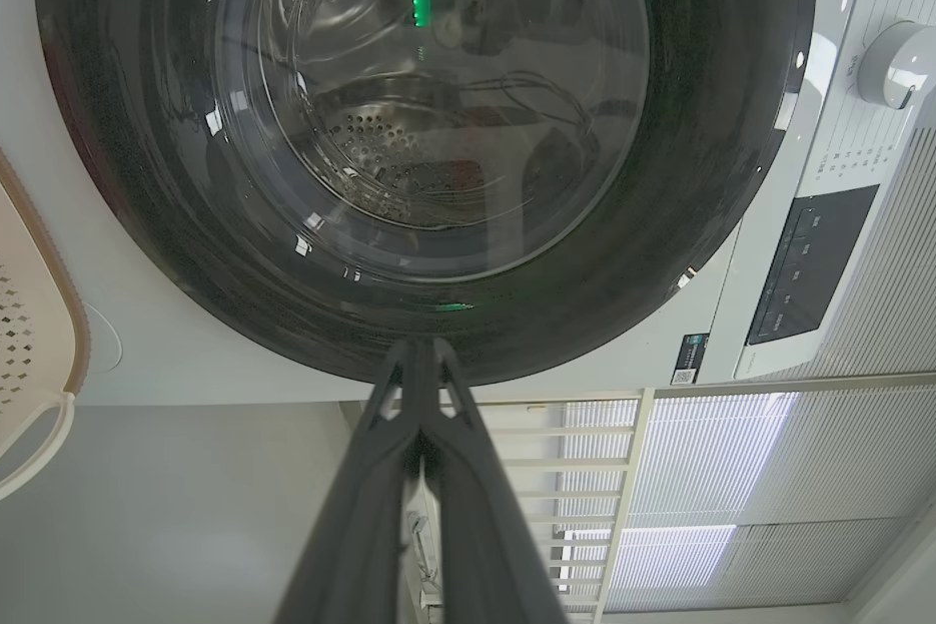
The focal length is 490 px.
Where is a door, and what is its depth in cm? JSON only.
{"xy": [675, 167], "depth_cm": 34.7}
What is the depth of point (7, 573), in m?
0.503
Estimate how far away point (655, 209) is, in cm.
36.5
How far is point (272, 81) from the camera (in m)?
0.375
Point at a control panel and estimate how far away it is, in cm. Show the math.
Location: (807, 263)
Edges: (775, 340), (836, 193)
Size in the image = sqrt((836 - 775)^2 + (340 - 193)^2) = 159 px
Physical size: about 14.8 cm
Distance = focal length * physical size / size in the image = 490 * 14.8 / 159 = 45.6 cm
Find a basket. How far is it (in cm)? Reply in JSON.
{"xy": [46, 298], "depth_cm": 42.1}
